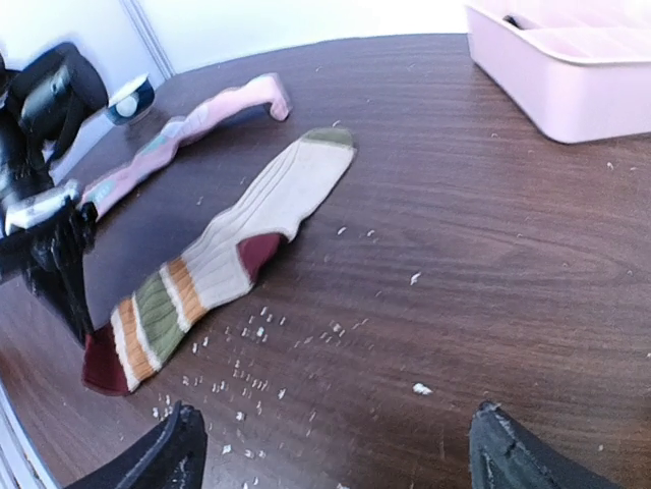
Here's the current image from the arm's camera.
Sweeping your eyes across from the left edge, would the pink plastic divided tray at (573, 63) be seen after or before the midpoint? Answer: After.
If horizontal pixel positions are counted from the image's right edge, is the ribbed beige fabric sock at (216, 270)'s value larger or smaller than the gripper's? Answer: Larger.
